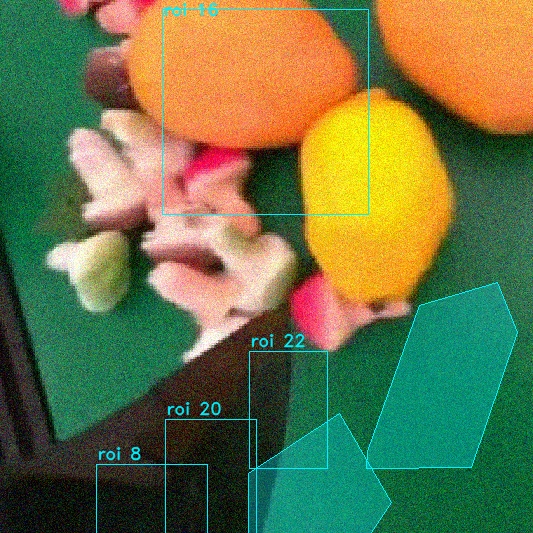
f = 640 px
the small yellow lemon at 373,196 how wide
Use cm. 4.9 centimeters or so.
